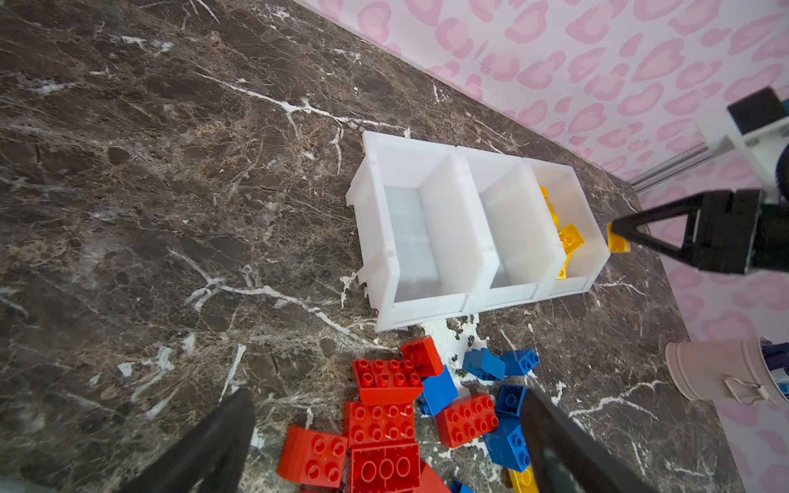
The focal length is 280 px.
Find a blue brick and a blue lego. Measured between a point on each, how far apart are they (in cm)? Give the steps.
Blue brick: pixel (505, 444), depth ≈ 27.7 cm
Blue lego: pixel (439, 394), depth ≈ 28.2 cm
Offset across the image ≈ 7.9 cm
Depth offset = 28.2 - 27.7 = 0.5 cm
Total distance = √(offset across the image² + depth offset²) = √(7.9² + 0.5²) = 7.9 cm
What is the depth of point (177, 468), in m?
0.062
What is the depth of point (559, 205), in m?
0.453
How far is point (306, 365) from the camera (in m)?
0.253
